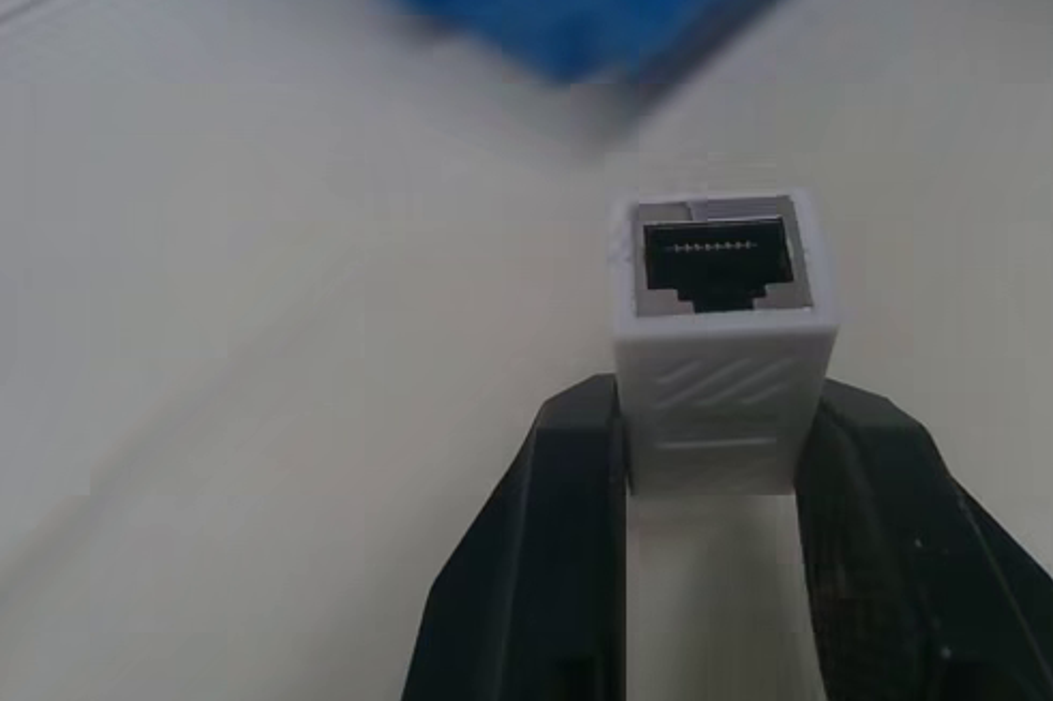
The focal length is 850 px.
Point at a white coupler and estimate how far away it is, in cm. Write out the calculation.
Location: (719, 356)
Endpoints: (614, 346), (835, 341)
Size in the image = sqrt((835 - 614)**2 + (346 - 341)**2) = 221 px
True size ~ 2.0 cm
Depth = focal length * true size / size in the image = 850 * 2.0 / 221 = 7.7 cm
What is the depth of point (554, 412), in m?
0.085
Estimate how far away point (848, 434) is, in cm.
8.0
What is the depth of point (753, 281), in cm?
8.0
